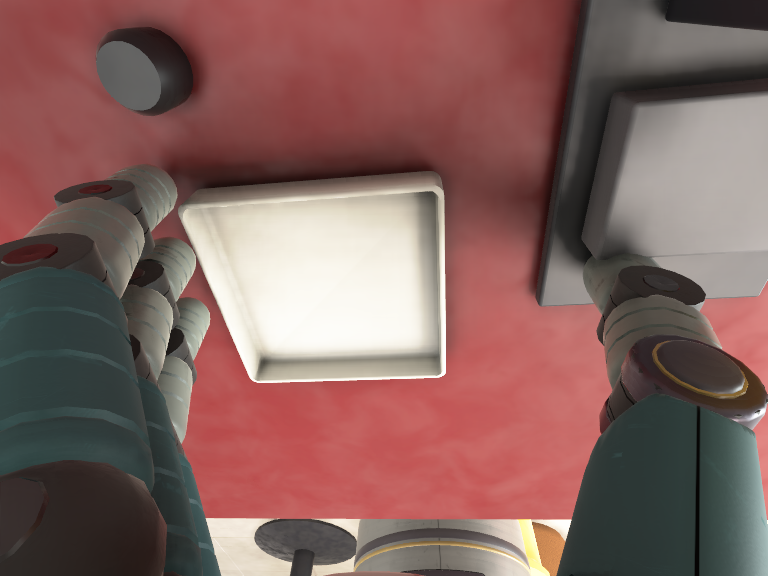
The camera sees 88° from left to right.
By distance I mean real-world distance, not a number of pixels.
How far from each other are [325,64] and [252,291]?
135 mm

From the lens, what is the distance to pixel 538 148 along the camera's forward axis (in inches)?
7.49

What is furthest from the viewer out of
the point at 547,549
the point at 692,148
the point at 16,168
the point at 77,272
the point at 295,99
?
the point at 547,549

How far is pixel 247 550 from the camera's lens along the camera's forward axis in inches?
95.58

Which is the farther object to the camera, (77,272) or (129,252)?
(129,252)

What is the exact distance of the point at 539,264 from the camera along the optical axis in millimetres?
228

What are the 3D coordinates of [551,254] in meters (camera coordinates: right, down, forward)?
(0.089, -0.018, 0.213)

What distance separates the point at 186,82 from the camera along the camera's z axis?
0.174 meters

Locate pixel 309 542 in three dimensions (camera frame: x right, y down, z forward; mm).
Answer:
(-412, 1406, 2202)

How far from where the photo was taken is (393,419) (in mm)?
320

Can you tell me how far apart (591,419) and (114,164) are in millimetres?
357

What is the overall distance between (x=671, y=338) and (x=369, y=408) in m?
0.225

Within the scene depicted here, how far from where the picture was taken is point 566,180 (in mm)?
189

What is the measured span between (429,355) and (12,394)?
227 mm

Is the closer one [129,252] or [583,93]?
[129,252]

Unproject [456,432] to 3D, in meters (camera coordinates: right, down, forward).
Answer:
(0.059, 0.118, 0.326)

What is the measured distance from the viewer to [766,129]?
0.151m

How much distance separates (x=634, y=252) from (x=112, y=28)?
25.0 centimetres

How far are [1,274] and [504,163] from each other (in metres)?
0.190

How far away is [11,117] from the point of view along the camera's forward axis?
0.634ft

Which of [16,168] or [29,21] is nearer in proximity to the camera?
[29,21]

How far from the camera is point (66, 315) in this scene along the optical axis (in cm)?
8.2

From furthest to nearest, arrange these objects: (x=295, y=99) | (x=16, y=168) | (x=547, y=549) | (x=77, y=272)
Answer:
(x=547, y=549), (x=16, y=168), (x=295, y=99), (x=77, y=272)
